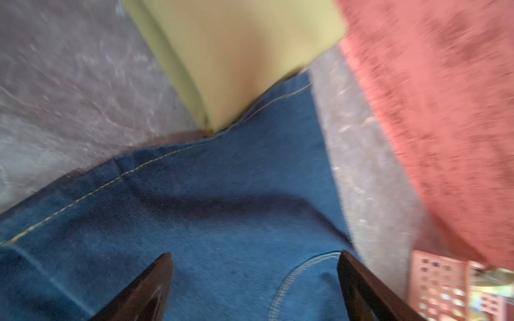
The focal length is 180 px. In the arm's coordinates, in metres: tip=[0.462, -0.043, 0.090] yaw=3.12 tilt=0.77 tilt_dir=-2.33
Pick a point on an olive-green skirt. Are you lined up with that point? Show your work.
Olive-green skirt: at (235, 56)
Going straight down, the gripper lands at: (213, 230)
Error right in the image ≈ 0.010 m
Error up in the image ≈ 0.132 m
Image right, in the arm's axes = (cos(yaw), sin(yaw)) = (cos(3.12), sin(3.12)) = (-1.000, 0.022)
Image up, in the arm's axes = (-sin(yaw), cos(yaw)) = (-0.022, -1.000)
Move = error right × image right + error up × image up = 0.010 × (-1.000, 0.022) + 0.132 × (-0.022, -1.000) = (-0.013, -0.132) m
Target = tip + move = (0.462, -0.043) + (-0.013, -0.132) = (0.449, -0.175) m
Distance to move = √((-0.013)² + (-0.132)²) = 0.133 m
Lined up (within 0.02 m)? 0.133 ≥ 0.02, so no
